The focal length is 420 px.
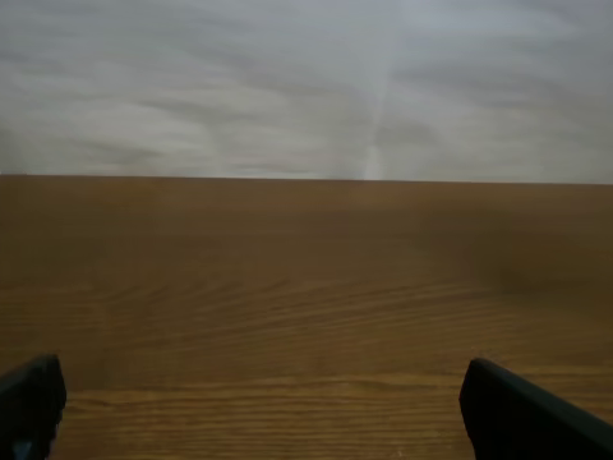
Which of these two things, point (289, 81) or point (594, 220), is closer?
point (289, 81)

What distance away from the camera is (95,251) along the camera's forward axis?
0.414m

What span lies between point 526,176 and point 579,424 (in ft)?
2.497

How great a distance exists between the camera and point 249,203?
55.7cm

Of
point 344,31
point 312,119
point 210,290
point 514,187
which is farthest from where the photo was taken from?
point 514,187

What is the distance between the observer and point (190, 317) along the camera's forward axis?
0.351 meters

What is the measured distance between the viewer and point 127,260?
0.408 metres

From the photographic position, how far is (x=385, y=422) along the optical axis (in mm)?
290

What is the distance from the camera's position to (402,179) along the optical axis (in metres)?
0.697

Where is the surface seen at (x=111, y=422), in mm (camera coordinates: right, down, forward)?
(-127, 125, 255)

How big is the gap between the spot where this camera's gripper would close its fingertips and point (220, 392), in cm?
21.5

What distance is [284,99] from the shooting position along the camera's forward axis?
23.10 inches

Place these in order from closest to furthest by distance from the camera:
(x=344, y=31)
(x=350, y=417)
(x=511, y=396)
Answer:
(x=511, y=396) < (x=350, y=417) < (x=344, y=31)

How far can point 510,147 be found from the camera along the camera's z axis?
71.1 cm

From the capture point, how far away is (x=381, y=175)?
0.686 metres

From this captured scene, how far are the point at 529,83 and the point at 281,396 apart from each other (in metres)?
0.607

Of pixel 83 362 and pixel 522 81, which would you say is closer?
pixel 83 362

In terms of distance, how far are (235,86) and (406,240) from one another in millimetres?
306

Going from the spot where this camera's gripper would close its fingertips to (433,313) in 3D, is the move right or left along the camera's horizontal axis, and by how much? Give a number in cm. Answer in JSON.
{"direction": "right", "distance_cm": 12.8}

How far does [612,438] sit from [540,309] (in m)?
0.411

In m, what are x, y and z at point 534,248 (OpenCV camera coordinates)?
(0.279, 0.023, 0.545)

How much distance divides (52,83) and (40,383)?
0.544m

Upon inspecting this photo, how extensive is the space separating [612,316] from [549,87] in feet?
1.261

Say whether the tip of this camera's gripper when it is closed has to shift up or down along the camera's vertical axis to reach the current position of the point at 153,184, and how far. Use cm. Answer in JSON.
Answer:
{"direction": "up", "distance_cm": 10.1}

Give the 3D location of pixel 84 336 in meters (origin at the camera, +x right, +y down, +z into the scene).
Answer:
(-0.178, 0.086, 0.313)

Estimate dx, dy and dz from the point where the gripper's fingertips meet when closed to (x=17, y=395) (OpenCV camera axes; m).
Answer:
(-0.045, -0.003, -0.021)

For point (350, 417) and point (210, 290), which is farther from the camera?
point (210, 290)
